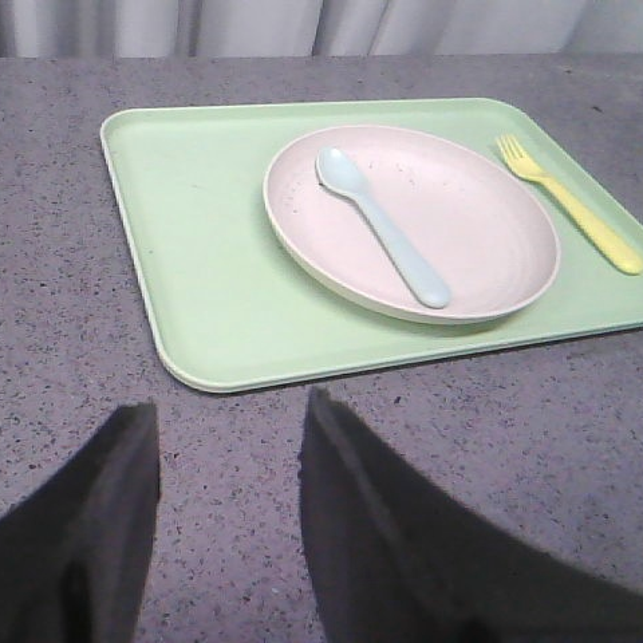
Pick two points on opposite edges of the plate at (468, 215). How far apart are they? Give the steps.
Actual size: about 19.4 cm
Edge pixels: (266, 177), (556, 274)
Size in the image = sqrt((556 - 266)^2 + (274 - 177)^2) = 306 px
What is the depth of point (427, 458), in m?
0.342
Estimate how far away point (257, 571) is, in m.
0.291
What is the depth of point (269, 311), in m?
0.395
